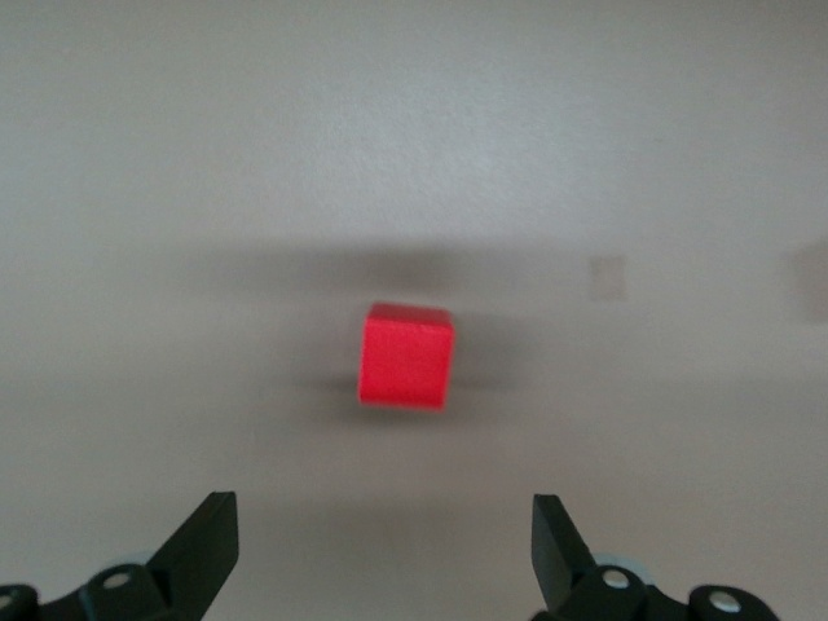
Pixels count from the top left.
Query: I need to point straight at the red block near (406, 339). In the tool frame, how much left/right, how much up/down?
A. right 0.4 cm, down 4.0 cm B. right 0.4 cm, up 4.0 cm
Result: B
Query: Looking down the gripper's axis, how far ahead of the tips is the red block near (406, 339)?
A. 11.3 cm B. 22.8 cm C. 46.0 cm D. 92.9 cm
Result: A
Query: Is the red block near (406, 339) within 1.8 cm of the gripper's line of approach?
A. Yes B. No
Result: B
